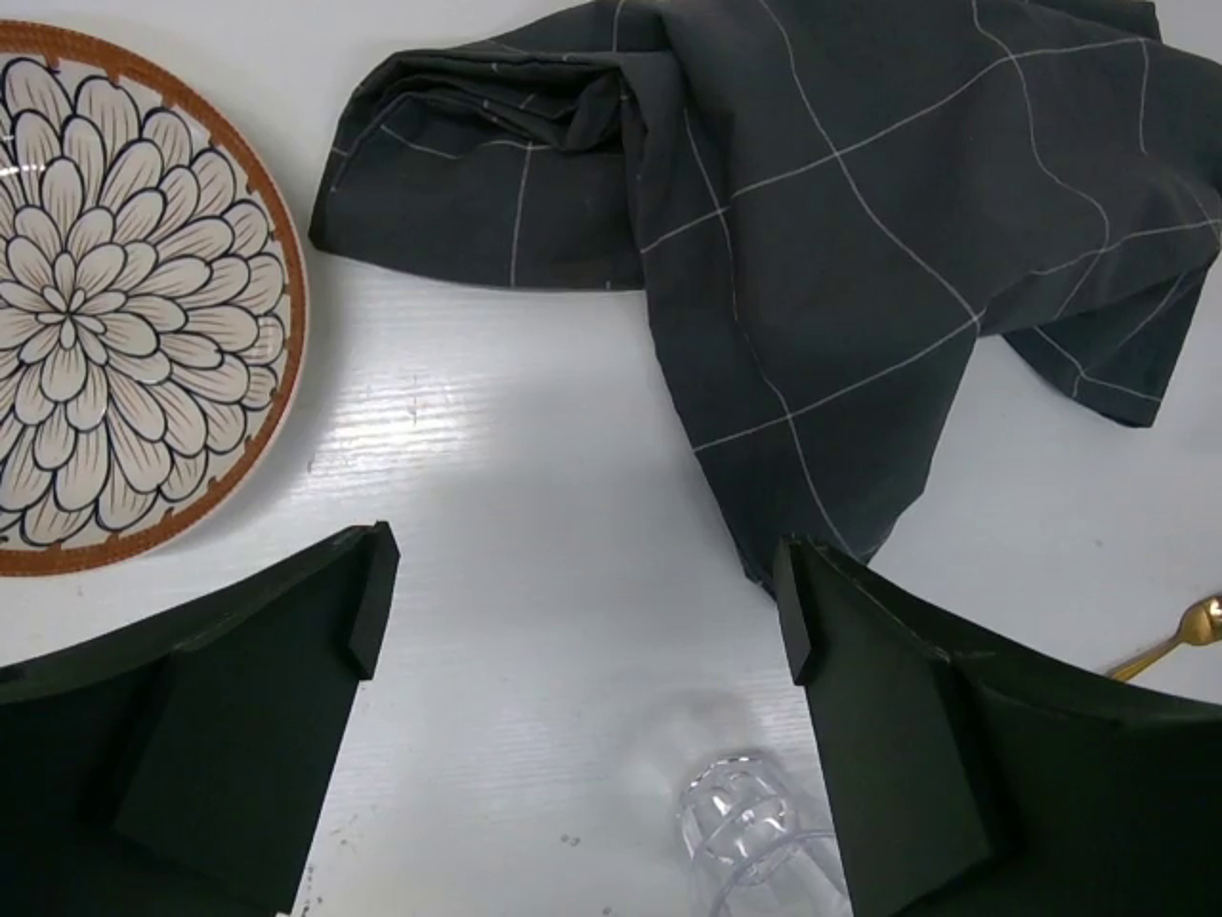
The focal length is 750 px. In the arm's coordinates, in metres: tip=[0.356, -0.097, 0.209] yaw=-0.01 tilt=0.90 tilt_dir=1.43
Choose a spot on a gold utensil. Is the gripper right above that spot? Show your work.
Gold utensil: pixel (1203, 619)
Going straight down, the gripper lands at: (530, 503)
Gap right in the picture ≈ 0.357 m
Gap up in the picture ≈ -0.062 m
Picture right, in the arm's axes = (cos(yaw), sin(yaw)) = (cos(-0.01), sin(-0.01)) = (1.000, -0.010)
Picture up, in the arm's axes = (-sin(yaw), cos(yaw)) = (0.010, 1.000)
Move = gap right * picture right + gap up * picture up = 0.357 * (1.000, -0.010) + (-0.062) * (0.010, 1.000) = (0.356, -0.066) m
New position = tip + move = (0.356, -0.097) + (0.356, -0.066) = (0.712, -0.163) m
Length of the move = sqrt(0.356^2 + (-0.066)^2) = 0.362 m
Lined up (within 0.02 m)? 0.362 >= 0.02, so no
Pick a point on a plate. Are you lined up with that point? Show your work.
Plate: pixel (155, 281)
Going straight down, the gripper lands at: (530, 503)
Gap right in the picture ≈ -0.156 m
Gap up in the picture ≈ 0.092 m
Picture right, in the arm's axes = (cos(yaw), sin(yaw)) = (cos(-0.01), sin(-0.01)) = (1.000, -0.010)
Picture up, in the arm's axes = (-sin(yaw), cos(yaw)) = (0.010, 1.000)
Move = gap right * picture right + gap up * picture up = -0.156 * (1.000, -0.010) + 0.092 * (0.010, 1.000) = (-0.155, 0.094) m
New position = tip + move = (0.356, -0.097) + (-0.155, 0.094) = (0.201, -0.003) m
Length of the move = sqrt((-0.155)^2 + 0.094^2) = 0.181 m
Lined up (within 0.02 m)? 0.181 >= 0.02, so no
